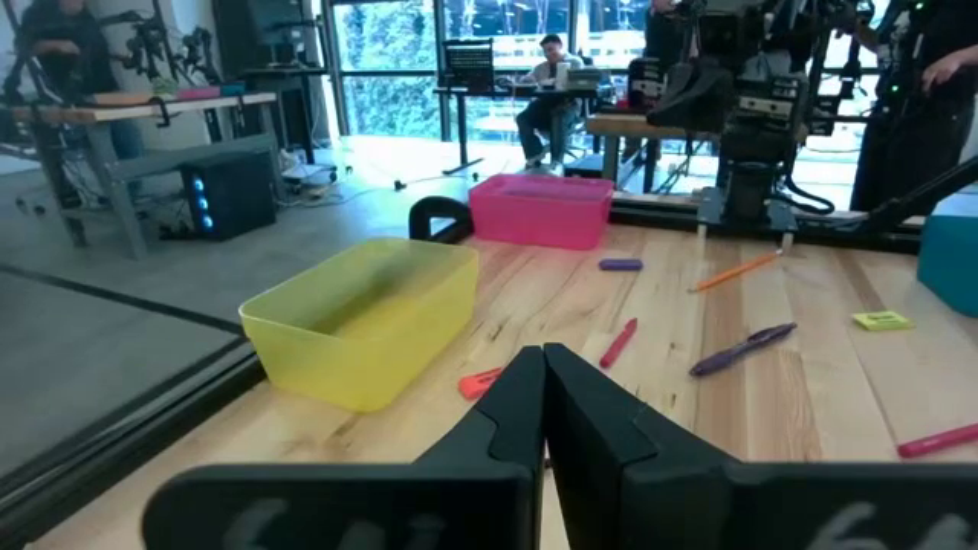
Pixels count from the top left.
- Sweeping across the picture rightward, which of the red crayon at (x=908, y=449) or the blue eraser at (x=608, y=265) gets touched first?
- The blue eraser.
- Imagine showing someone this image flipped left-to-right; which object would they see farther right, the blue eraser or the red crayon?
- The blue eraser.
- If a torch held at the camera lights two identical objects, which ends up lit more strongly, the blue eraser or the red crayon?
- The red crayon.
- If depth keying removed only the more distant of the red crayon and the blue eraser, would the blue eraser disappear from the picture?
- Yes.
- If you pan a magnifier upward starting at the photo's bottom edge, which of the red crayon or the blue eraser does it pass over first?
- The red crayon.
